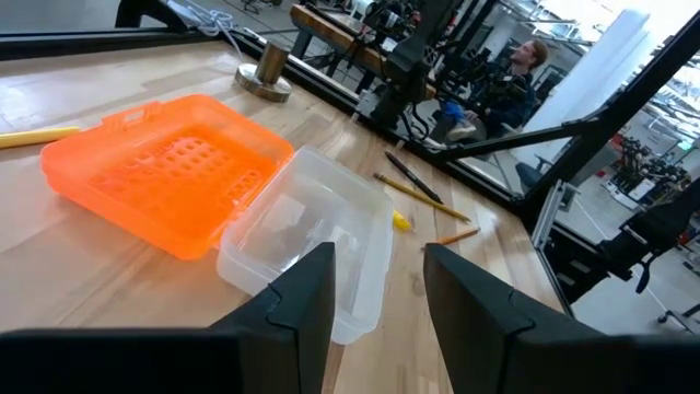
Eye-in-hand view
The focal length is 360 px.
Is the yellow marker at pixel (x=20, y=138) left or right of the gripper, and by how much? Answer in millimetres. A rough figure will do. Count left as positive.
+275

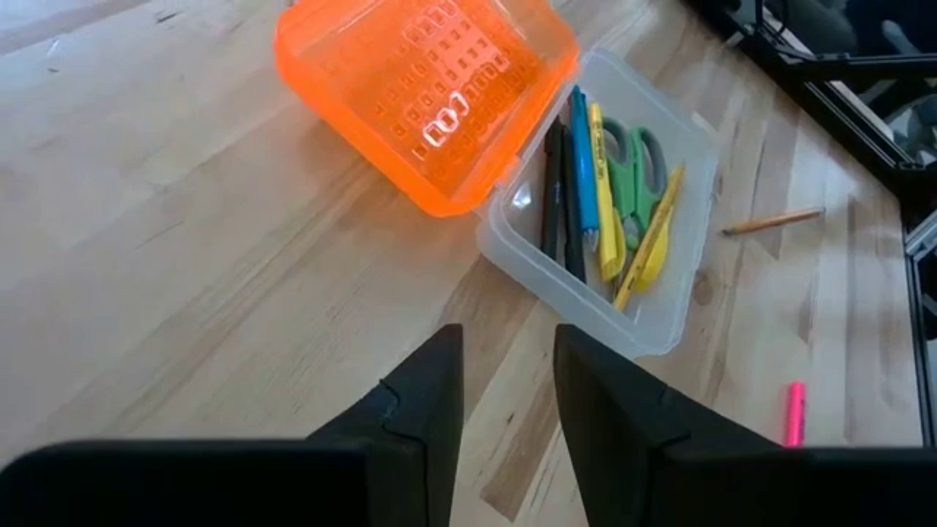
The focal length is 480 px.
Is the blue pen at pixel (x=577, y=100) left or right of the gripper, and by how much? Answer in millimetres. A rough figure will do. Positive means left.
-69

